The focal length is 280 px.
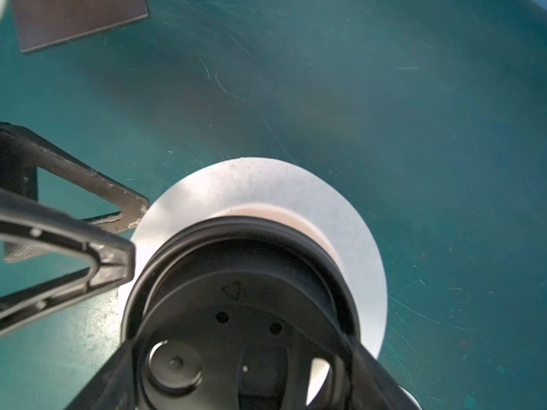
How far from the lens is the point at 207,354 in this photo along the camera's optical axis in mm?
79

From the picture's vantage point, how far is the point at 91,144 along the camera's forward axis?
0.276 meters

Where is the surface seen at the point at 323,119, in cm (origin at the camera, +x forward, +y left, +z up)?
(31.8, -5.2, 8.8)

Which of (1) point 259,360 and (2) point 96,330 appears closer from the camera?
(1) point 259,360

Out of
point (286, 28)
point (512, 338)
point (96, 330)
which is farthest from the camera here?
point (512, 338)

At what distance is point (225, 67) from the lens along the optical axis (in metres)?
0.304

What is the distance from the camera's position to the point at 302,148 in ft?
1.027

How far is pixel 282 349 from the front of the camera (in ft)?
0.273

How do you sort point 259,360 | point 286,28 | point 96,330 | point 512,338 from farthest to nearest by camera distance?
point 512,338, point 286,28, point 96,330, point 259,360

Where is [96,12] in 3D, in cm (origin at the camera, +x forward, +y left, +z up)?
(28.3, 19.9, 20.2)

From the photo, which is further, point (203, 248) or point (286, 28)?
point (286, 28)

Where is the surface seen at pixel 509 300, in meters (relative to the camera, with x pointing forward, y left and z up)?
(0.342, -0.251, -0.097)

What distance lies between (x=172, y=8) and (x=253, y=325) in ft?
1.119

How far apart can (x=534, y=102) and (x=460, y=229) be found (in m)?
0.159

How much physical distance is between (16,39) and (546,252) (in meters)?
0.627

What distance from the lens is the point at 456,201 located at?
337mm

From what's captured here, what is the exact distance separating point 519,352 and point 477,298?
0.227 ft

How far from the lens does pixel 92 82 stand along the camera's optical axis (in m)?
0.279

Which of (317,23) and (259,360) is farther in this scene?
(317,23)

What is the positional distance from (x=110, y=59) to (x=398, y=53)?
32.2 centimetres

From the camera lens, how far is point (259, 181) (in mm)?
123

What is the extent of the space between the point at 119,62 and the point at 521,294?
501 millimetres

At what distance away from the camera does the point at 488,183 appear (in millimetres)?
344
